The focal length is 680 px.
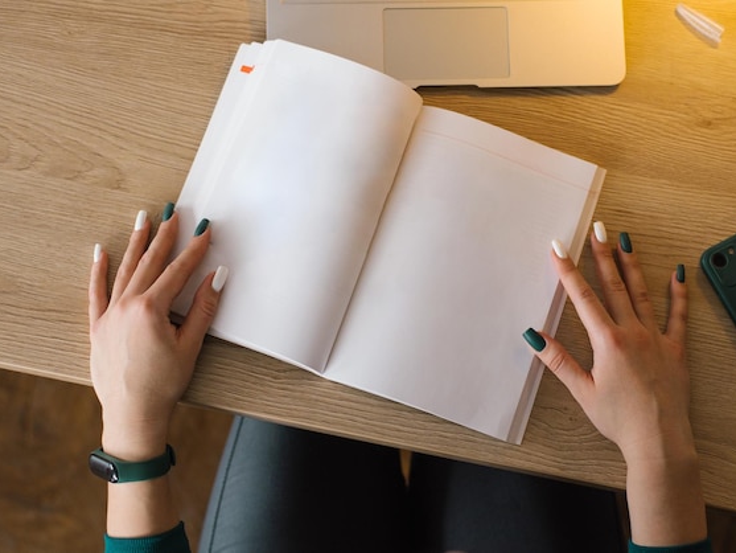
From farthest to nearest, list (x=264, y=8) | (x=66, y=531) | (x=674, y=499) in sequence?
(x=66, y=531)
(x=264, y=8)
(x=674, y=499)

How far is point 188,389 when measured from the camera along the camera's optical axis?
2.14 ft

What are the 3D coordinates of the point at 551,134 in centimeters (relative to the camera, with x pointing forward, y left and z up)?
(71, -19, 15)

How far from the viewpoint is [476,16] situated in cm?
71

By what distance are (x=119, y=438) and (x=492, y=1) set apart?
0.58m

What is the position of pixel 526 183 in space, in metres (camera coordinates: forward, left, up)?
(0.67, -0.16, 0.09)

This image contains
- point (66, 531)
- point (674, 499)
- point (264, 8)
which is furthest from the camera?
point (66, 531)

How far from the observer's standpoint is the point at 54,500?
45.4 inches

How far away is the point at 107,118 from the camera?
2.32ft

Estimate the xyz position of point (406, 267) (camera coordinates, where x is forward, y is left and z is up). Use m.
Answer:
(0.65, -0.04, 0.01)

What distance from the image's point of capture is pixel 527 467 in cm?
64

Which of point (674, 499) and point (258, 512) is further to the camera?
point (258, 512)

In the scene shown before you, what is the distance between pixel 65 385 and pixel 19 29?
26.5 inches

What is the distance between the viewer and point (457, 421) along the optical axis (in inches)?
25.0

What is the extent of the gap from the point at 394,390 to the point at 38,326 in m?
0.35

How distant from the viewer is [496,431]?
635mm

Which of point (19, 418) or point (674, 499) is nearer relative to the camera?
point (674, 499)

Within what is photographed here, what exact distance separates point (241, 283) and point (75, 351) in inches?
6.9

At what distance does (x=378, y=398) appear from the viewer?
2.11 ft

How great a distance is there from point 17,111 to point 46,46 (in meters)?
0.08

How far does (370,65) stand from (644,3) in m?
0.31

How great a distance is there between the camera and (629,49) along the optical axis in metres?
0.73

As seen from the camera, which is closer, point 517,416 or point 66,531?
point 517,416
